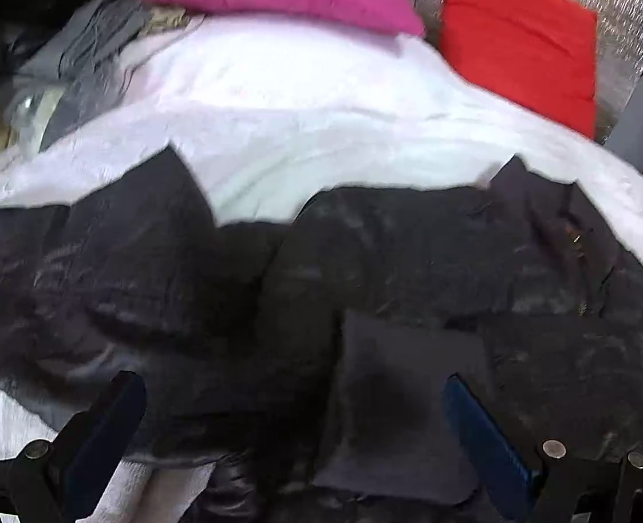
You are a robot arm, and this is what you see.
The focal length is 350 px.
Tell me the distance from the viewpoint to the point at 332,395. It's 15.6 centimeters away.
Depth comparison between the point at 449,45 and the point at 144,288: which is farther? The point at 449,45 is the more distant one.
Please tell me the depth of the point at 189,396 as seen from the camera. Roughly 13.1 centimeters from the viewpoint.
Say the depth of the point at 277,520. Maybe 12.2 centimeters.
